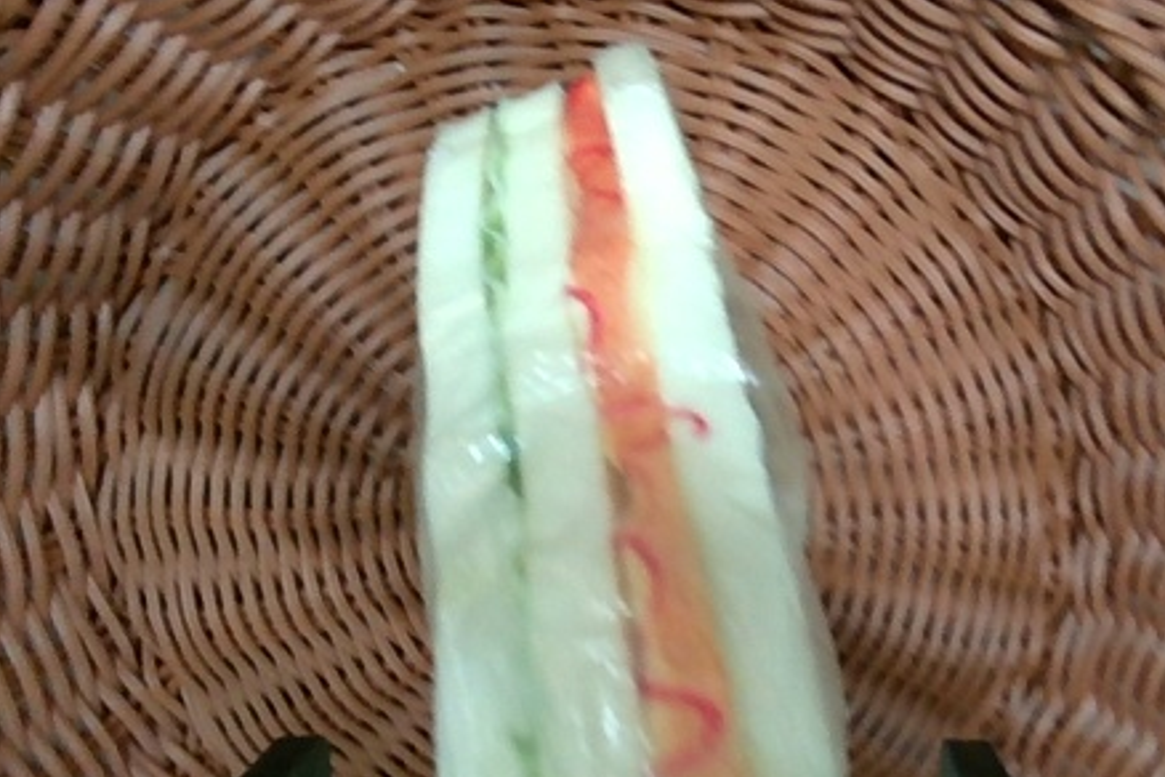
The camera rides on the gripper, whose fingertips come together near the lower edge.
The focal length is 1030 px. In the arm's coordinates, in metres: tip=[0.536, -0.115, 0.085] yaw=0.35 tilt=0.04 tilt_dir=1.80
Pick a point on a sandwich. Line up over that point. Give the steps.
Sandwich: at (623, 544)
Spot straight below the gripper: (643, 756)
Gap right in the picture ≈ 0.000 m
Gap up in the picture ≈ 0.040 m
Picture right, in the arm's axes = (cos(yaw), sin(yaw)) = (cos(0.35), sin(0.35)) = (0.939, 0.343)
Picture up, in the arm's axes = (-sin(yaw), cos(yaw)) = (-0.343, 0.939)
Move = gap right * picture right + gap up * picture up = 0.000 * (0.939, 0.343) + 0.040 * (-0.343, 0.939) = (-0.014, 0.038) m
Goal = tip + move = (0.536, -0.115) + (-0.014, 0.038) = (0.522, -0.077) m
Distance to move = sqrt((-0.014)^2 + 0.038^2) = 0.040 m
Lined up before moving (within 0.02 m)? 0.040 >= 0.02, so no
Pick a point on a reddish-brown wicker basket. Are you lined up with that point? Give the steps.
Reddish-brown wicker basket: at (1059, 310)
Spot straight below the gripper: (643, 756)
Gap right in the picture ≈ 0.087 m
Gap up in the picture ≈ 0.068 m
Picture right, in the arm's axes = (cos(yaw), sin(yaw)) = (cos(0.35), sin(0.35)) = (0.939, 0.343)
Picture up, in the arm's axes = (-sin(yaw), cos(yaw)) = (-0.343, 0.939)
Move = gap right * picture right + gap up * picture up = 0.087 * (0.939, 0.343) + 0.068 * (-0.343, 0.939) = (0.058, 0.094) m
Goal = tip + move = (0.536, -0.115) + (0.058, 0.094) = (0.594, -0.021) m
Distance to move = sqrt(0.058^2 + 0.094^2) = 0.110 m
Lined up (within 0.02 m)? 0.110 >= 0.02, so no
